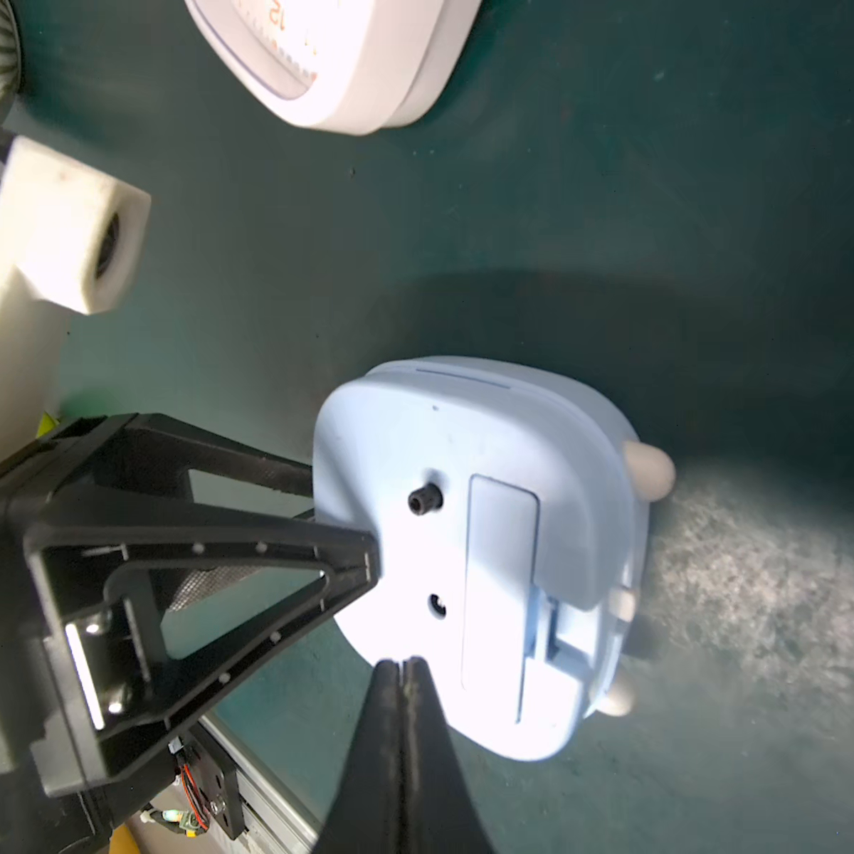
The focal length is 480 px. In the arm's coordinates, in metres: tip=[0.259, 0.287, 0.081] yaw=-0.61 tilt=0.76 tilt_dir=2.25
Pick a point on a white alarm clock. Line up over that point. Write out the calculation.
White alarm clock: pixel (347, 66)
Spot straight below the gripper: (477, 614)
Offset right in the image ≈ -0.040 m
Offset up in the image ≈ 0.117 m
Image right, in the arm's axes = (cos(yaw), sin(yaw)) = (cos(-0.61), sin(-0.61)) = (0.820, -0.573)
Image up, in the arm's axes = (-sin(yaw), cos(yaw)) = (0.573, 0.820)
Move = offset right · image right + offset up · image up = -0.040 · (0.820, -0.573) + 0.117 · (0.573, 0.820) = (0.034, 0.119) m
Goal = tip + move = (0.259, 0.287) + (0.034, 0.119) = (0.293, 0.406) m
Length of the move = √(0.034² + 0.119²) = 0.124 m
Lined up already (within 0.02 m)? 0.124 ≥ 0.02, so no
